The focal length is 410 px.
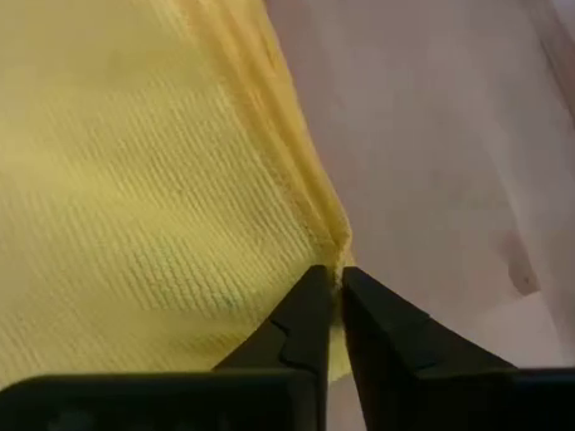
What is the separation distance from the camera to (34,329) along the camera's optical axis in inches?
4.54

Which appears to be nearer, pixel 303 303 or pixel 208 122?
pixel 303 303

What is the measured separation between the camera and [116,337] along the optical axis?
0.116 m

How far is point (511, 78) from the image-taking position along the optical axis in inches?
5.52

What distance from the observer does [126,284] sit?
0.116m

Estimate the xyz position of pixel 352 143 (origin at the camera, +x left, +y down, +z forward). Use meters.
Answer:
(-0.021, -0.023, 0.134)

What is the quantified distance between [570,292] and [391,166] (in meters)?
0.074

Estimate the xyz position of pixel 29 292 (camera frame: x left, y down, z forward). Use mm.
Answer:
(71, 21, 116)

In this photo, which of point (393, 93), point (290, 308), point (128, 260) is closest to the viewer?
point (290, 308)

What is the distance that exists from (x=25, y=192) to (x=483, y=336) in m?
0.145

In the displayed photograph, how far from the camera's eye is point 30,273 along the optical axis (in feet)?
0.382

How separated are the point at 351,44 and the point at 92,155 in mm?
89

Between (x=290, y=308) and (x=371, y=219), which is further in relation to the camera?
(x=371, y=219)

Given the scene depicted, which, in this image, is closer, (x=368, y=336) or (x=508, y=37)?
(x=368, y=336)

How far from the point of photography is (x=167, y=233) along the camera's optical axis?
0.118 m

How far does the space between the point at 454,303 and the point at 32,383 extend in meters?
0.122

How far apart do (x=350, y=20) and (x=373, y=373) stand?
0.372 feet

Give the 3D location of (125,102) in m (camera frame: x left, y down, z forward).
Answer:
(0.048, -0.034, 0.124)

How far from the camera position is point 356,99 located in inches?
5.33

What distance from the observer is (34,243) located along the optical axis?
0.384ft

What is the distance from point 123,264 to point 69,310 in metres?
0.020

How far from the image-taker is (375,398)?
0.078m

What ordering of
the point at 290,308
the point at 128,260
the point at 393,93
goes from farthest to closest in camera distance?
the point at 393,93 → the point at 128,260 → the point at 290,308
